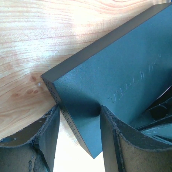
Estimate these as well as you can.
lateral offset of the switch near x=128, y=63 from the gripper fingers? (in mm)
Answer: My estimate is 47 millimeters to the right.
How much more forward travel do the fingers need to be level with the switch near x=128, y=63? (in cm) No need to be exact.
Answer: The switch near x=128, y=63 is 4 centimeters ahead.
